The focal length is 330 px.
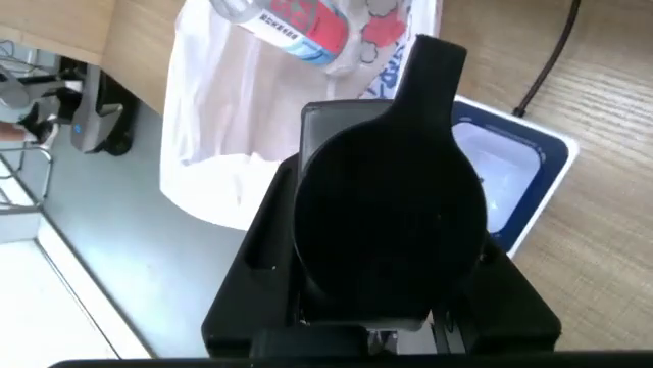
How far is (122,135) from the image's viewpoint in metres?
1.53

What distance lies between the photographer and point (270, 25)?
250 mm

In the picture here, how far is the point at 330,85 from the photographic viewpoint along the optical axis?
376 millimetres

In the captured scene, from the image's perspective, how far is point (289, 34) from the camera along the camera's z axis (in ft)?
0.88

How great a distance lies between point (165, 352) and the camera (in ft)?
5.30
